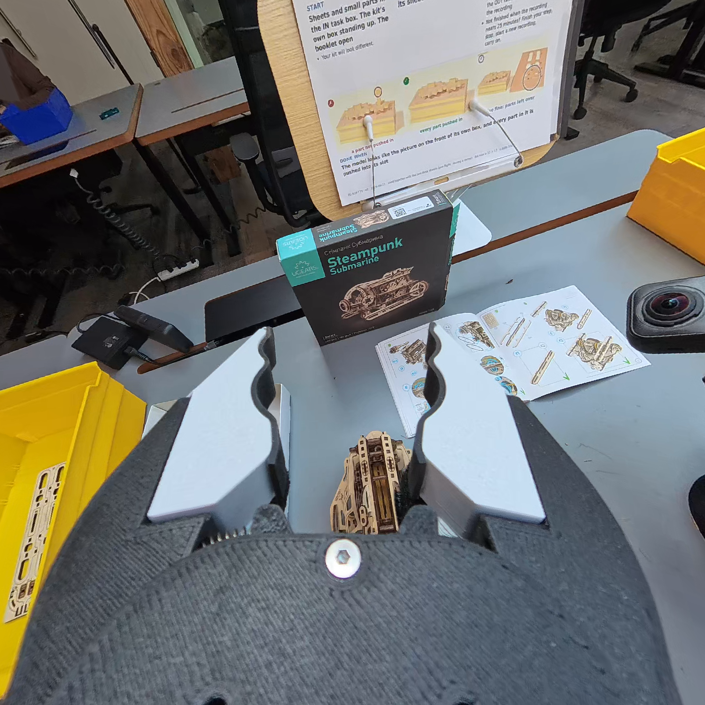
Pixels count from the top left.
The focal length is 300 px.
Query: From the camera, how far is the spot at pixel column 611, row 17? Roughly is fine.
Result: 174 centimeters
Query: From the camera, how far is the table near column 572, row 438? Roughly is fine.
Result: 33 centimeters
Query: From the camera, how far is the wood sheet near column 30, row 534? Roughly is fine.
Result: 36 centimeters
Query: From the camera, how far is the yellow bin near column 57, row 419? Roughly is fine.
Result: 42 centimeters
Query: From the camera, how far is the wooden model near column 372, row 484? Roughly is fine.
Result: 26 centimeters
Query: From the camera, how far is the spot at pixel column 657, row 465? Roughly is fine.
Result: 30 centimeters
